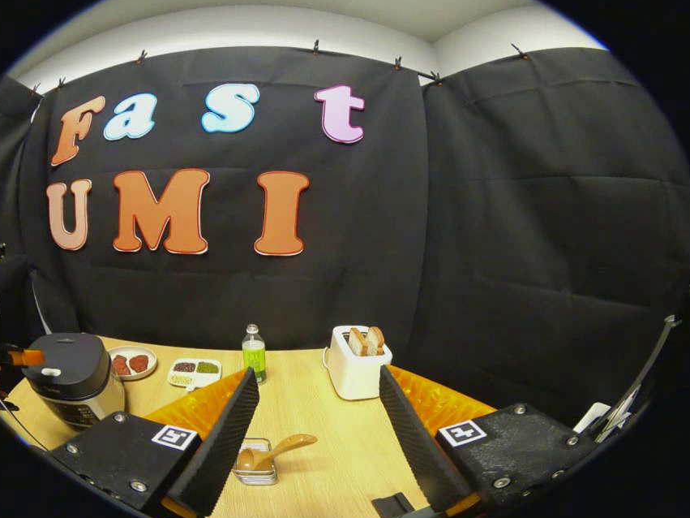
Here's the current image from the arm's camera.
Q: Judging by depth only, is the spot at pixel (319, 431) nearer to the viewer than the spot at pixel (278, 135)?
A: Yes
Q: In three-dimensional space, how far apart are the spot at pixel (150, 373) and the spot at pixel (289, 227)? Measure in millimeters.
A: 722
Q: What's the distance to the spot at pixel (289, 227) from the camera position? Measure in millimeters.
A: 848
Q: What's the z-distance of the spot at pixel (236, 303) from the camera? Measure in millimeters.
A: 838
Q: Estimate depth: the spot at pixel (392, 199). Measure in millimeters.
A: 943
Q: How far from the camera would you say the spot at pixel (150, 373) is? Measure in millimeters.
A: 556
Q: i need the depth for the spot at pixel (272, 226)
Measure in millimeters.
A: 830
